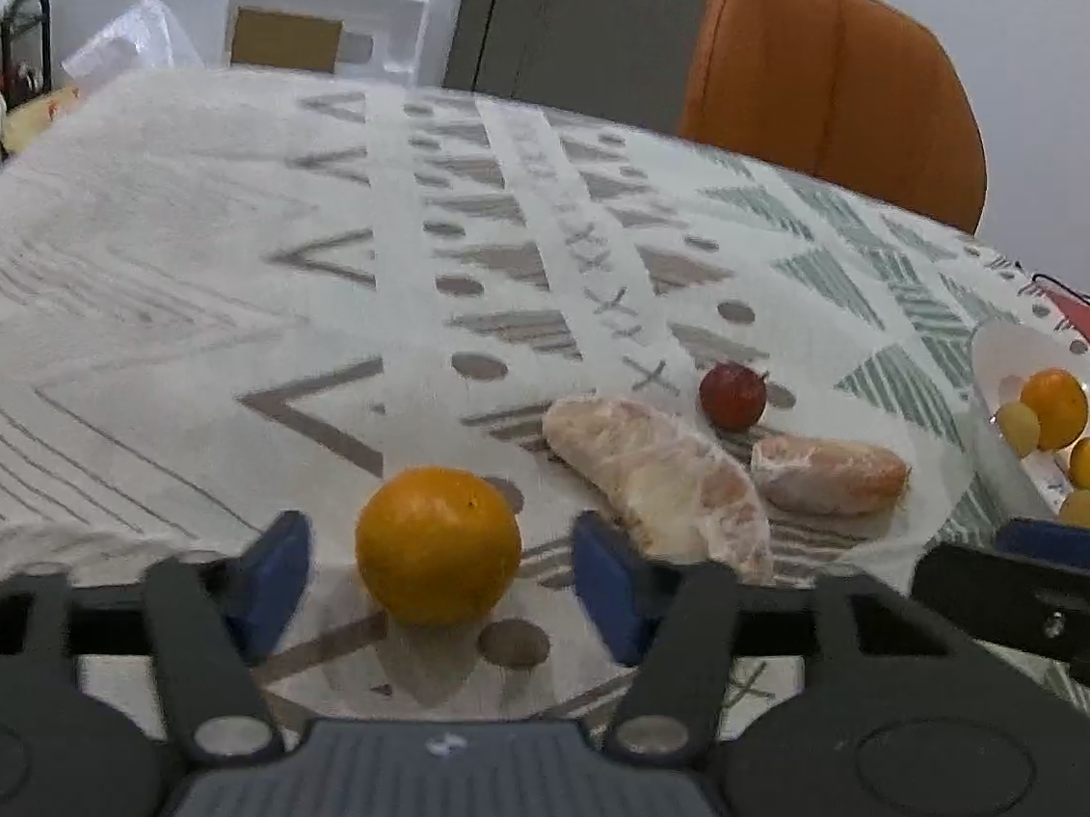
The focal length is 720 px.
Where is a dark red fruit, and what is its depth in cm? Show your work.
Pixel: (732, 393)
Opposite edges: (732, 363), (732, 432)
Size in pixels = 432 - 363 = 69 px
True size ≈ 2.4 cm
Distance from the camera = focal length × true size / size in pixels = 720 × 2.4 / 69 = 25.0 cm
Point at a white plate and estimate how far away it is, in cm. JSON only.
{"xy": [1006, 350], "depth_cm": 28.2}
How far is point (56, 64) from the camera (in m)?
1.485
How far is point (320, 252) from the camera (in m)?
0.273
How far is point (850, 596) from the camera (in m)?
0.082
